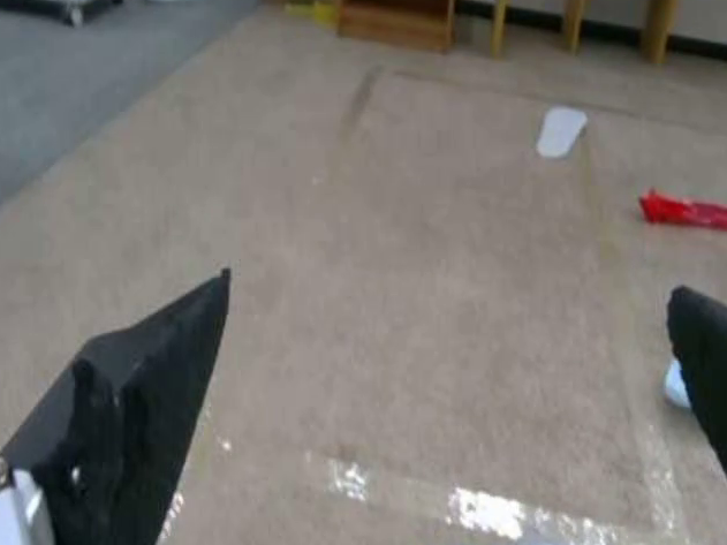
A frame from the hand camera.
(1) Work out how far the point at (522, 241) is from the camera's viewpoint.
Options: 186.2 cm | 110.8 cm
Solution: 110.8 cm
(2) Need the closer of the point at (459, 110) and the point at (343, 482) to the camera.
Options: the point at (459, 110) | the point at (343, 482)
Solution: the point at (343, 482)
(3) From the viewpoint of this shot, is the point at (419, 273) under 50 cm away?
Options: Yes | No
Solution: No
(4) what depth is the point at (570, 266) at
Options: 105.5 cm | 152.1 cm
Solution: 105.5 cm
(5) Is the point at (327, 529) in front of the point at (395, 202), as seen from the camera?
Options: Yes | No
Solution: Yes
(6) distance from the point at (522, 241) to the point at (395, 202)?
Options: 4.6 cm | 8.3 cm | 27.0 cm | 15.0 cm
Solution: 27.0 cm
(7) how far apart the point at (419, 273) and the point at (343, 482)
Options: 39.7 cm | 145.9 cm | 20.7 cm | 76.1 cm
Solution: 39.7 cm
